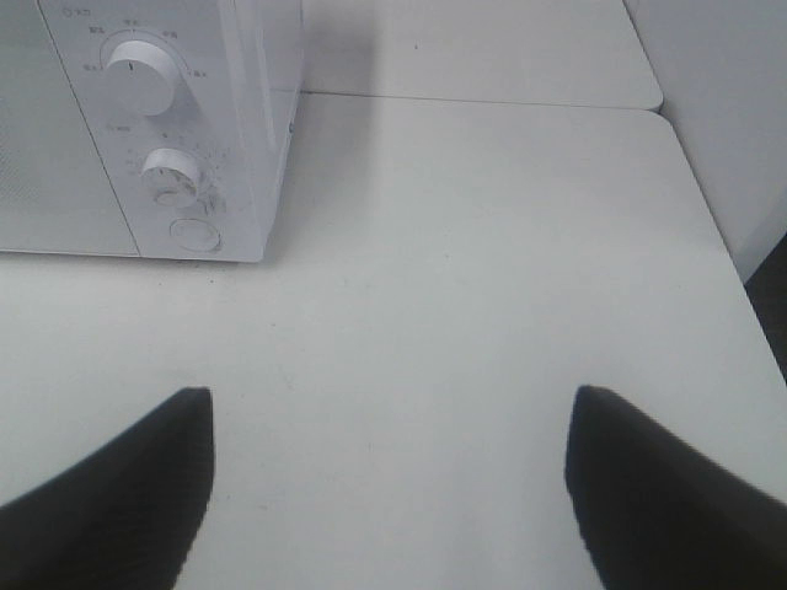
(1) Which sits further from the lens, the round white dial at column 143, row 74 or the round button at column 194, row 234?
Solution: the round button
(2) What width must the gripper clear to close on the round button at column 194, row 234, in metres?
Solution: approximately 0.035 m
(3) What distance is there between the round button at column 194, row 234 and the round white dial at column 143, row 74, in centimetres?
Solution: approximately 14.4 cm
